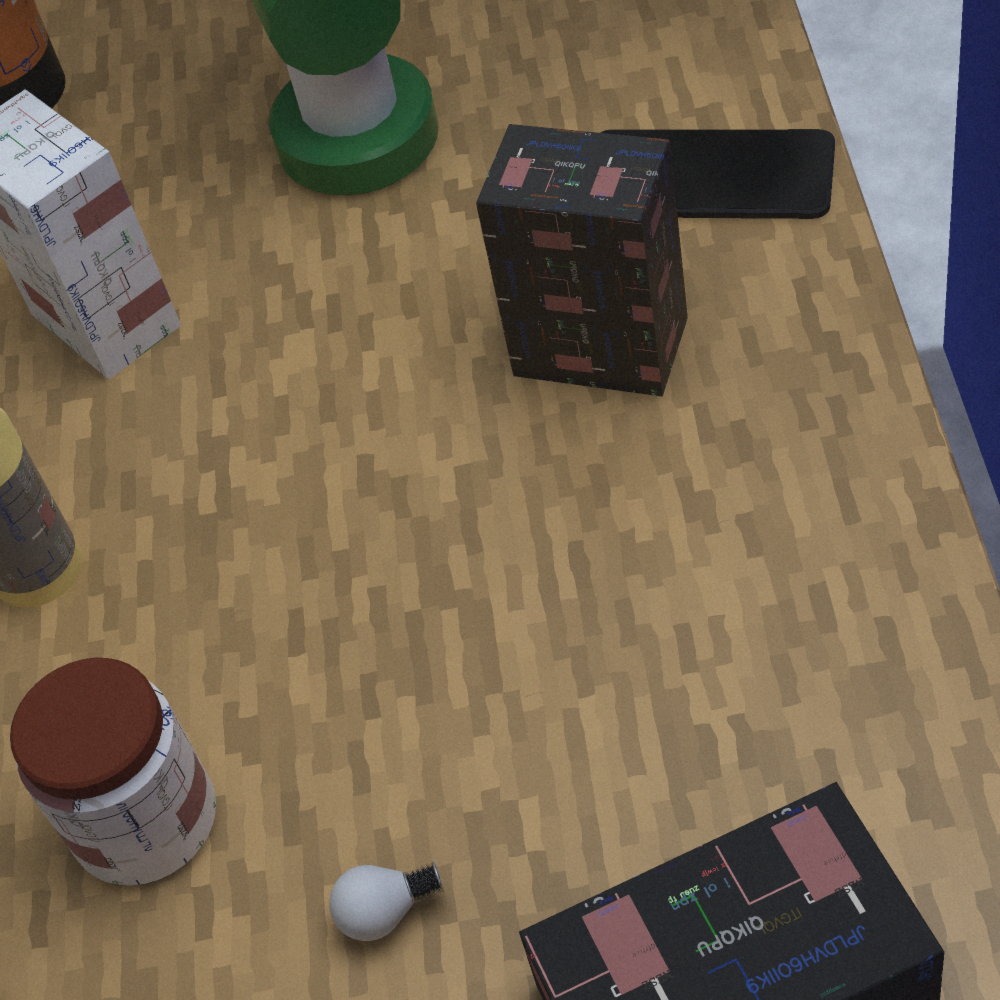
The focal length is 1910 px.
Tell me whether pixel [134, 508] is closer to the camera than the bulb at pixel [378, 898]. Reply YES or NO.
NO
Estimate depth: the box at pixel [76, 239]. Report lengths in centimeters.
115.3
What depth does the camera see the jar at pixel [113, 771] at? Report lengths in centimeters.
93.1
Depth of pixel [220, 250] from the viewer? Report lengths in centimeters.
129.4
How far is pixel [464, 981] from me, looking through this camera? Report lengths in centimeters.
95.4
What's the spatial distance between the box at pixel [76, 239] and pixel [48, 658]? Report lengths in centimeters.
25.3
